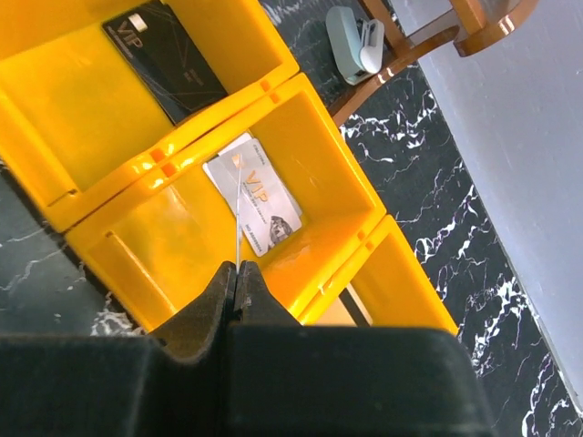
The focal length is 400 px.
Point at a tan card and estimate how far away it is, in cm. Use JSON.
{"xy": [338, 314], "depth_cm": 35.0}
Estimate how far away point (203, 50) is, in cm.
30.8
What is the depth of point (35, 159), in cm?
20.9
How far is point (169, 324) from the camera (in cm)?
8.5
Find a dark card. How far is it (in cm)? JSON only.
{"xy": [165, 59], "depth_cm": 29.5}
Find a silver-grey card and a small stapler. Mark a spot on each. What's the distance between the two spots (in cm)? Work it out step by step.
Silver-grey card: at (259, 196), depth ≈ 32.5 cm
Small stapler: at (354, 36), depth ≈ 35.4 cm
Gap in the image plane ≈ 17.0 cm
Depth gap = 35.4 - 32.5 = 2.9 cm
Distance = sqrt(gap in the image plane^2 + depth gap^2) = sqrt(17.0^2 + 2.9^2) = 17.2 cm
